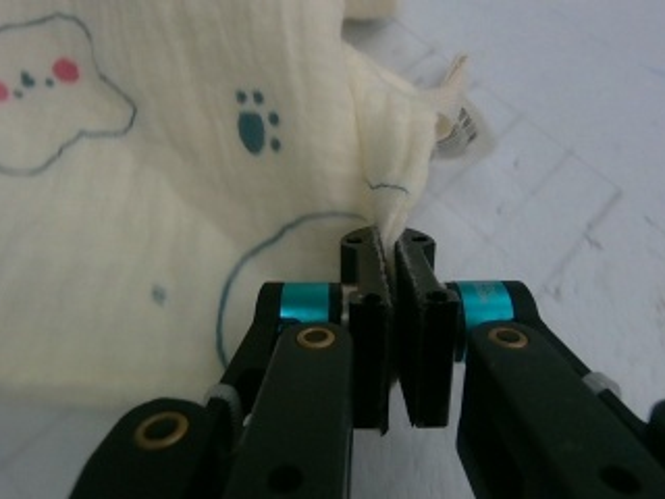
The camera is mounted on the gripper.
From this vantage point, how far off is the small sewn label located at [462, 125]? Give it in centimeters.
14.3
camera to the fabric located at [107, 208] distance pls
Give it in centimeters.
9.8
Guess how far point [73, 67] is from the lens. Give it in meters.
0.117
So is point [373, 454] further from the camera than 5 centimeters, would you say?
yes
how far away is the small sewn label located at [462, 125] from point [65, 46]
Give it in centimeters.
11.6
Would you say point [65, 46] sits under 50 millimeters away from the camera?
no
